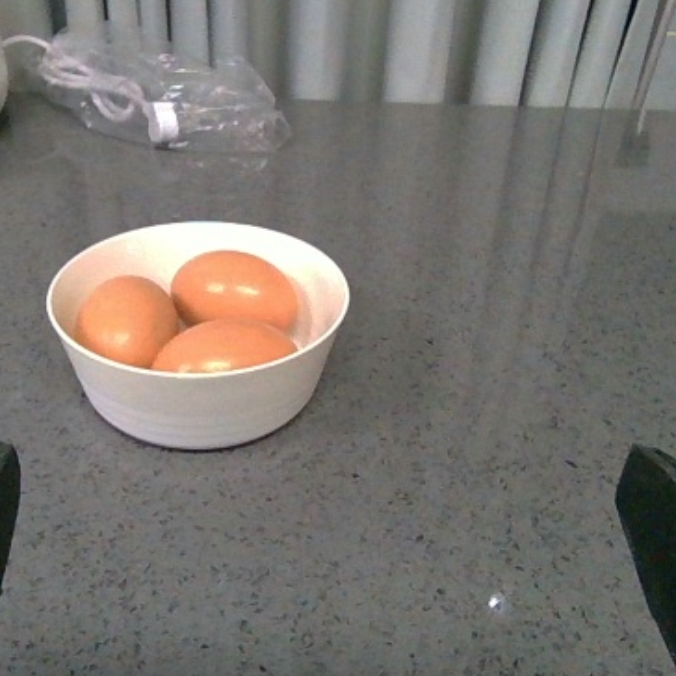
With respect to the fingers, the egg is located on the left.
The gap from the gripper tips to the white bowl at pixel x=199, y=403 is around 156 millimeters.
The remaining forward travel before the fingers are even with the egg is 198 millimeters.
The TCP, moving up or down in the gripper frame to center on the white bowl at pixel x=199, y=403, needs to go 88 millimeters down.
